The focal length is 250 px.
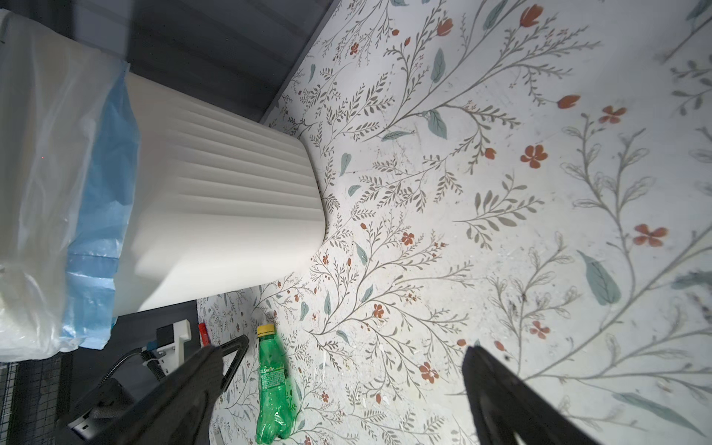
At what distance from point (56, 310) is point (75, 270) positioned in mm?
26

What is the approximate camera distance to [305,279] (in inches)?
15.52

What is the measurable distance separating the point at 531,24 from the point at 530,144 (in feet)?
0.293

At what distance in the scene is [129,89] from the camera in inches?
9.14

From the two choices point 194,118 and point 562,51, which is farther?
point 194,118

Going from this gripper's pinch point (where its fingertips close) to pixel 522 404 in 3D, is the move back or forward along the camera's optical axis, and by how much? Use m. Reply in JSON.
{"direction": "back", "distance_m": 0.030}

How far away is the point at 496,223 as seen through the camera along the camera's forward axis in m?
0.209

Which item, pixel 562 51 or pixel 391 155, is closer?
pixel 562 51

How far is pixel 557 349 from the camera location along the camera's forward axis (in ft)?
0.589

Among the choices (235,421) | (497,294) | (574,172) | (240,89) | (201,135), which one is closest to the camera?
(574,172)

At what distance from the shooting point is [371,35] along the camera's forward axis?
313mm

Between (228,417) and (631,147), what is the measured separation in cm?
78.9

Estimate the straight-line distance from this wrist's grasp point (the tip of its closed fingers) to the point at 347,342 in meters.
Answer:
0.253

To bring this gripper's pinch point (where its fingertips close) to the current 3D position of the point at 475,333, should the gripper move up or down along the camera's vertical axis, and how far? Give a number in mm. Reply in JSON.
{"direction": "down", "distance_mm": 45}

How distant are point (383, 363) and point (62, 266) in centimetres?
28.9

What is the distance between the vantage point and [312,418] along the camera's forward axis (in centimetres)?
37.2

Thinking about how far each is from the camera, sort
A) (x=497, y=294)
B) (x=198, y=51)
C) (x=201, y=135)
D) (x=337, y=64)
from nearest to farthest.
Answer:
(x=497, y=294) < (x=201, y=135) < (x=337, y=64) < (x=198, y=51)

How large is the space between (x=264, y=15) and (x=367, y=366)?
493mm

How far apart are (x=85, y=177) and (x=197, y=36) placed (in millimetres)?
317

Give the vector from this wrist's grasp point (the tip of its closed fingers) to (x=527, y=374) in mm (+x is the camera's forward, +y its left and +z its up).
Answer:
(97, -142, -63)

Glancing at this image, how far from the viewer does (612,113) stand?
0.538ft

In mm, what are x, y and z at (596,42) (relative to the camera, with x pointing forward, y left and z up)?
(170, -173, 112)

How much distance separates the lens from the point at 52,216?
15.7 centimetres

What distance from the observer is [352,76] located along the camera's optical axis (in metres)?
0.334

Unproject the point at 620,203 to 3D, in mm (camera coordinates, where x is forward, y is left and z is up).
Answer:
(160, -178, 9)

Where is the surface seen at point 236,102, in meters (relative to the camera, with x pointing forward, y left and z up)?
(0.496, 0.213, 0.214)

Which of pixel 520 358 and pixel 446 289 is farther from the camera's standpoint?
pixel 446 289
